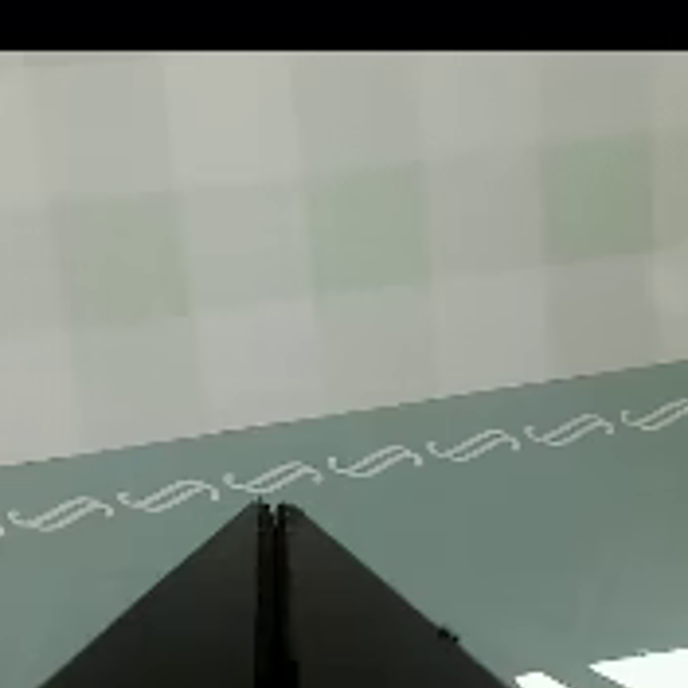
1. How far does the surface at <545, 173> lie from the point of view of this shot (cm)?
It's about 30.9 centimeters away.
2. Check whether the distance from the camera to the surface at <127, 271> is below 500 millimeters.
Yes.
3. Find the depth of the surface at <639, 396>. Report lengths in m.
I'd say 0.332 meters.
